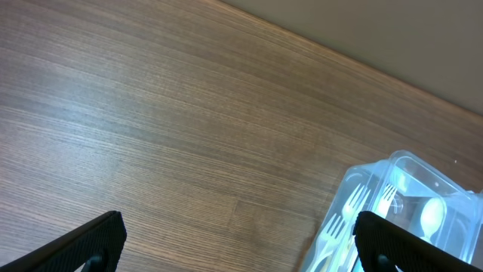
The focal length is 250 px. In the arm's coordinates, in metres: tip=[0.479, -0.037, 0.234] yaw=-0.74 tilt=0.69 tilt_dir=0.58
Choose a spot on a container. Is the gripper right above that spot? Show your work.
Container: pixel (396, 187)
Going straight down, the gripper lands at: (204, 197)
Gap right in the picture ~ 0.299 m
Gap up in the picture ~ 0.015 m
Picture right, in the arm's axes = (cos(yaw), sin(yaw)) = (cos(-0.74), sin(-0.74)) = (0.738, -0.674)
Picture up, in the arm's axes = (-sin(yaw), cos(yaw)) = (0.674, 0.738)
Move = gap right * picture right + gap up * picture up = 0.299 * (0.738, -0.674) + 0.015 * (0.674, 0.738) = (0.231, -0.190) m
Target = tip + move = (0.479, -0.037) + (0.231, -0.190) = (0.710, -0.227) m
Length of the move = sqrt(0.231**2 + (-0.190)**2) = 0.299 m
Lined up (within 0.02 m)? 0.299 >= 0.02, so no
